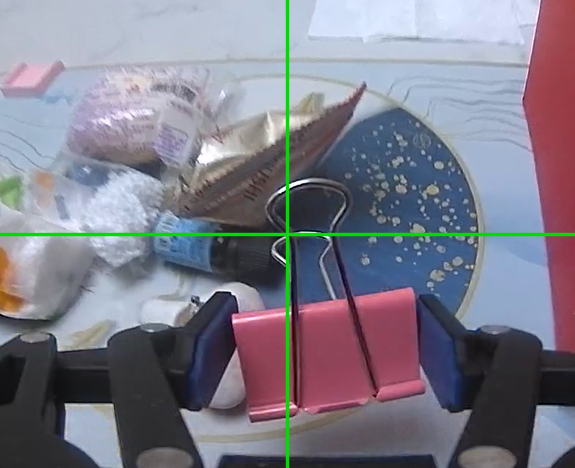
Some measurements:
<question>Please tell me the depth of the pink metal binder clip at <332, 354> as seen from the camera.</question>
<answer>5.2 inches</answer>
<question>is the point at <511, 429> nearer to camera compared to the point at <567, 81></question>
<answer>yes</answer>
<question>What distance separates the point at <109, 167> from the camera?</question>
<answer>11.9 inches</answer>
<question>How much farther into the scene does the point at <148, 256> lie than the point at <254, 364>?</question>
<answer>5.4 inches</answer>
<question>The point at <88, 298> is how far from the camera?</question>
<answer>10.2 inches</answer>
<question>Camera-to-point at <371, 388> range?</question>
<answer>5.2 inches</answer>
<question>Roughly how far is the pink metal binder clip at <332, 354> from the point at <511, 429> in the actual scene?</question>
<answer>2.8 inches</answer>
